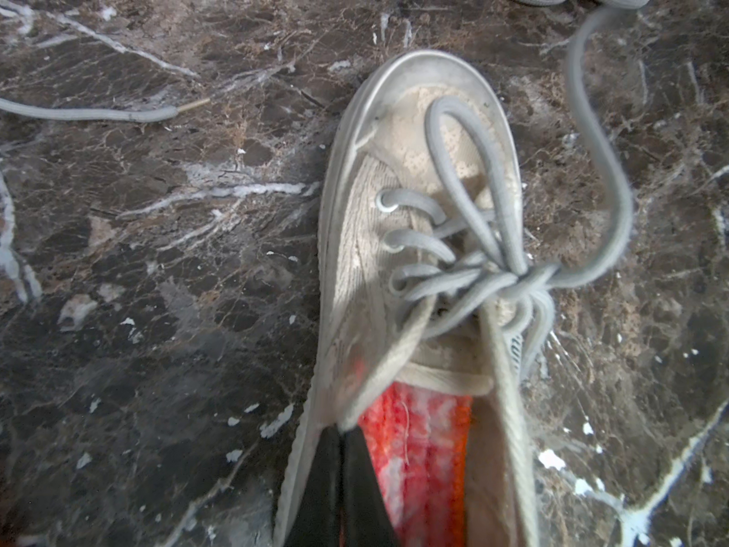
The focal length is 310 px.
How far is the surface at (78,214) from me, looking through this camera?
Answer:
It's about 135 mm away.
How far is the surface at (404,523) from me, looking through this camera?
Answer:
It's about 94 mm away.
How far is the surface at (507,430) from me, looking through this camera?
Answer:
It's about 89 mm away.
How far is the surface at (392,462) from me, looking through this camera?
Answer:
It's about 95 mm away.
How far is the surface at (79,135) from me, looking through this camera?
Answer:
It's about 142 mm away.
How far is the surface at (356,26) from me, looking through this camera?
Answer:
It's about 203 mm away.
